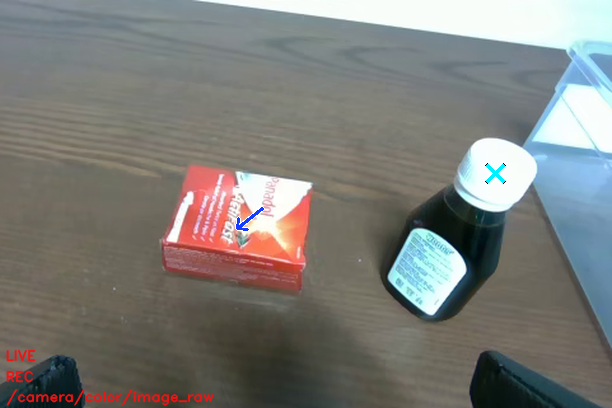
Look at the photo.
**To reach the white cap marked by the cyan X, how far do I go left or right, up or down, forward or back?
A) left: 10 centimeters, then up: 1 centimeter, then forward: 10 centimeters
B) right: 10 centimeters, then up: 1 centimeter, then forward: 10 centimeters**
B

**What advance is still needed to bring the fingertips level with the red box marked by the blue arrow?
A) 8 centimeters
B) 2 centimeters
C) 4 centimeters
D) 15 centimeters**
D

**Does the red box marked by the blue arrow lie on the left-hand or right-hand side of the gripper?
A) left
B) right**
A

